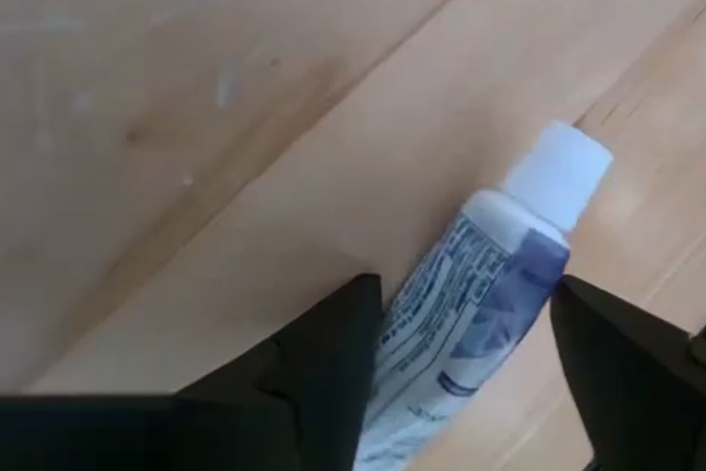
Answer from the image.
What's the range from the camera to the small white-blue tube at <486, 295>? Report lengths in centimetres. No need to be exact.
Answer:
9 centimetres
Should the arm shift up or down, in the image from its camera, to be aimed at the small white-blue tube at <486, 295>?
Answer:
up
